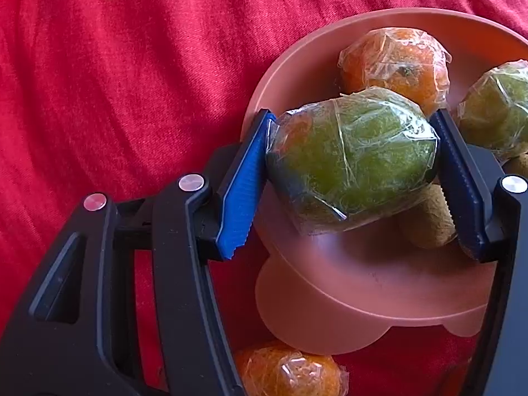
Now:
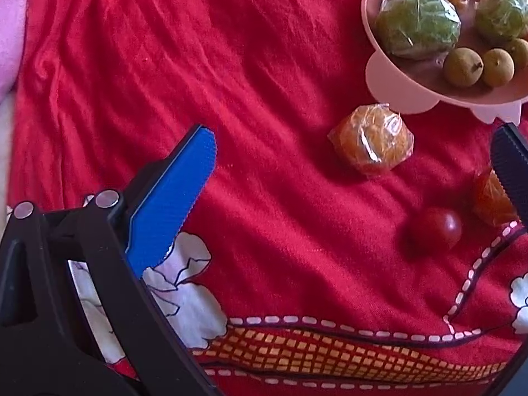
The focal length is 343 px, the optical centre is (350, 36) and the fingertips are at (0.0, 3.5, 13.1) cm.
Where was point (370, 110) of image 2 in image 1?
[270, 369]
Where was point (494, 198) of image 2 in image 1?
out of view
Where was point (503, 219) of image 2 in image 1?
out of view
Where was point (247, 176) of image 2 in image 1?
out of view
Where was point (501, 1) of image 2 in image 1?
[508, 107]
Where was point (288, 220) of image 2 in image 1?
out of view
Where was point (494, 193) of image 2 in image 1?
out of view
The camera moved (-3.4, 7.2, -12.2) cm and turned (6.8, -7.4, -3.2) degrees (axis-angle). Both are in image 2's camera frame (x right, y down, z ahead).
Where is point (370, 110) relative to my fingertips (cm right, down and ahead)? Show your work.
Same point in image 1: (270, 369)
Lens distortion: too large to triangulate
Depth by eye ≈ 17.7 cm
Right of the camera = (x − centre x) × depth ÷ focal length = (370 − 350) × 17.7 ÷ 343 = 1.0 cm
Down from the camera = (y − centre y) × depth ÷ focal length = (110 − 36) × 17.7 ÷ 343 = 3.8 cm
Offset = (right, down, depth) − fingertips = (1.0, 3.8, 17.7) − (0.0, 3.5, 13.1) = (1.0, 0.3, 4.6) cm
Between the fingers? no
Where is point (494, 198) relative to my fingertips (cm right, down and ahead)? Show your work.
Same point in image 1: out of view, so can't triangulate
Depth by eye ≈ 15.7 cm
Right of the camera ≈ 7.7 cm
Down from the camera ≈ 8.7 cm
Offset = (right, down, depth) − fingertips = (7.7, 8.7, 15.7) − (0.0, 3.5, 13.1) = (7.7, 5.2, 2.6) cm
Between the fingers? no
